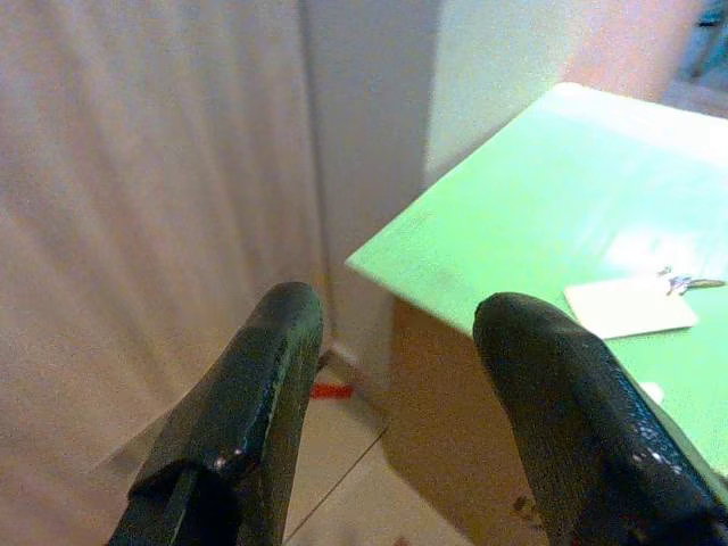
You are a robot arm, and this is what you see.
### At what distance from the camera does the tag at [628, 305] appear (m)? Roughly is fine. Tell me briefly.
Depth: 0.35 metres.

